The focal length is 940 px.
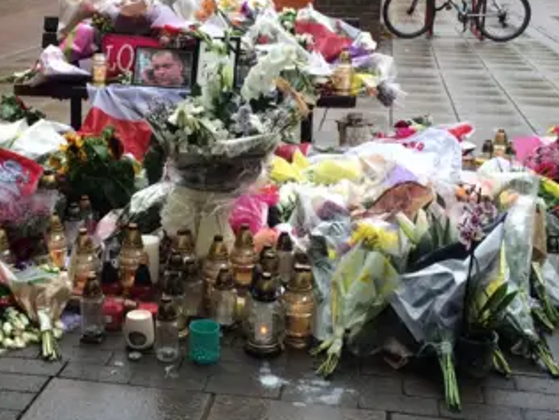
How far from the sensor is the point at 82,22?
5.54m

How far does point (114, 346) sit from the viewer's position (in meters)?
3.40

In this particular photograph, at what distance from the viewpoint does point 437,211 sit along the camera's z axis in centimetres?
370

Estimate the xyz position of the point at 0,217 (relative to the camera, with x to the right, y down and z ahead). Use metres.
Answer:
(-1.23, 0.03, 4.07)

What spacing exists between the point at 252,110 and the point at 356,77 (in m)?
1.66

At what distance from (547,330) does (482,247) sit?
0.55 metres

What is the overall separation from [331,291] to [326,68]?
2.35 m

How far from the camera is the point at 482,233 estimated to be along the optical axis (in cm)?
349

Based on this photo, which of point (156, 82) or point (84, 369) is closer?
point (84, 369)

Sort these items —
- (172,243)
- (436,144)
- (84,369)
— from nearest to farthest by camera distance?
(84,369) → (172,243) → (436,144)

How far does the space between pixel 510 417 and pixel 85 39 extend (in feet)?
11.1

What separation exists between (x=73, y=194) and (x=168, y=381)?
152 centimetres

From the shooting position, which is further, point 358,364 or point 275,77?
point 275,77

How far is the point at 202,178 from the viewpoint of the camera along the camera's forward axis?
3.98 meters

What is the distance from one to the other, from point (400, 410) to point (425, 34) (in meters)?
12.0

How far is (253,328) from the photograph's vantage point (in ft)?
11.1

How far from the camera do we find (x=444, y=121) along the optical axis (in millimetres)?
7555

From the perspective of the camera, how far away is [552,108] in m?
8.30

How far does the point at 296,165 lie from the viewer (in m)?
4.77

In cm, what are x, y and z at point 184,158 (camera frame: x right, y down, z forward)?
(-40, -22, 393)

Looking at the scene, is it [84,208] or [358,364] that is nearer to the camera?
[358,364]

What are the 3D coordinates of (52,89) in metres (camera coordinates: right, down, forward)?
(-1.31, -0.69, 5.32)

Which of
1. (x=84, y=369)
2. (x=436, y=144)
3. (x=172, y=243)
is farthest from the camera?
(x=436, y=144)
